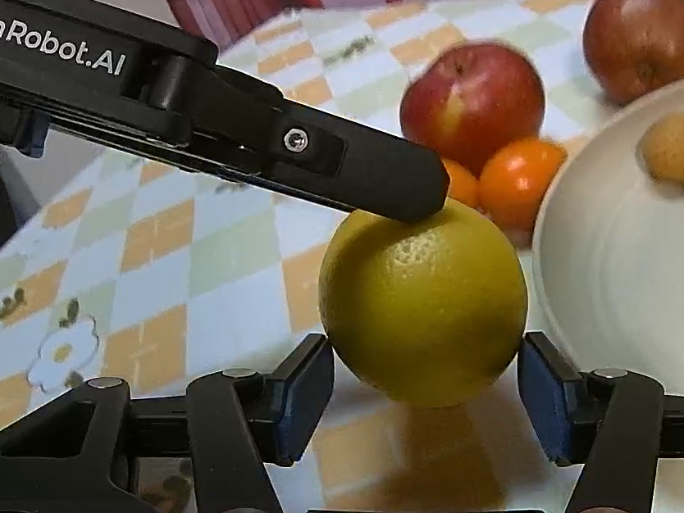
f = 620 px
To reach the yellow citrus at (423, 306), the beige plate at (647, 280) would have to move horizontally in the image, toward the left.
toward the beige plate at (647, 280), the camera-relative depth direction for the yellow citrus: farther
